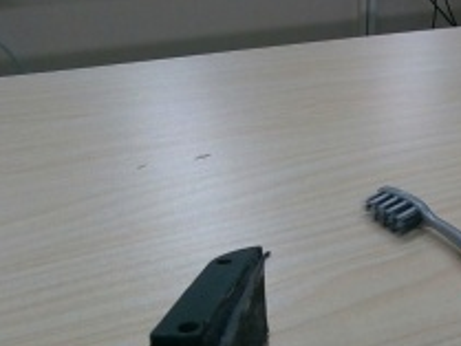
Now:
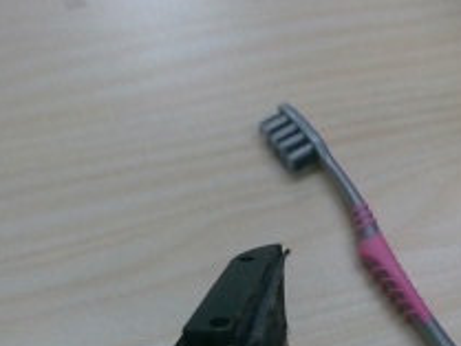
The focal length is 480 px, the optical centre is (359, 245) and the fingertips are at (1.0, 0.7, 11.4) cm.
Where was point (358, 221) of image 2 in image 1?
out of view
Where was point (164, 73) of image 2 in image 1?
[277, 186]
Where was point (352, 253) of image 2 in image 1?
out of view
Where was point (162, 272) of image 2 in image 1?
[295, 317]
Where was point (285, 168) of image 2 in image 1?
[395, 233]
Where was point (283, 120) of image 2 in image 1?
[386, 195]
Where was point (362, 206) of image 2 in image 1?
out of view
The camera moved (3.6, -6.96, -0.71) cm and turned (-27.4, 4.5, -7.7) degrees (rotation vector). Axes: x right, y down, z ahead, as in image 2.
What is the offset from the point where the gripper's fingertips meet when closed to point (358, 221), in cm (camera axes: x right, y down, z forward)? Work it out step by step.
Match in image 1: out of view, so can't triangulate
Estimated depth: about 18.2 cm
Right of the camera = (x - centre x) * depth / focal length = (358 - 359) * 18.2 / 480 = 0.0 cm
Down from the camera = (y - centre y) * depth / focal length = (221 - 245) * 18.2 / 480 = -0.9 cm
From the fingertips = (right, down, depth) - fingertips = (0.0, -0.9, 18.2) - (1.0, 0.7, 11.4) = (-1.0, -1.6, 6.8) cm
If I closed now, would that point be between the fingertips? no
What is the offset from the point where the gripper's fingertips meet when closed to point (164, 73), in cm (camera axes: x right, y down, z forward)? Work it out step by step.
Match in image 1: (277, 186)
Lens distortion: small
With the camera's turn undone = (277, 186) rotated by (27.4, -4.5, 7.7) degrees = (244, -104)
Parallax in y = -104 - 73 = -177 px
Pixels from centre = -104 - 245 = -349 px
Depth = (focal length * move down - pixels from centre * move ahead) / parallax = (480 * (-6.96) - (-349) * (-0.71)) / (-177) = (-3340.8 - 247.79) / (-177) = -3588.59 / (-177) = 20.3 cm
Right of the camera = (x - centre x) * depth / focal length = (164 - 359) * 20.3 / 480 = -8.2 cm
Down from the camera = (y - centre y) * depth / focal length = (73 - 245) * 20.3 / 480 = -7.3 cm
From the fingertips = (right, down, depth) - fingertips = (-8.2, -7.3, 20.3) - (1.0, 0.7, 11.4) = (-9.2, -8.0, 8.9) cm
If I closed now, would that point be between the fingertips? no
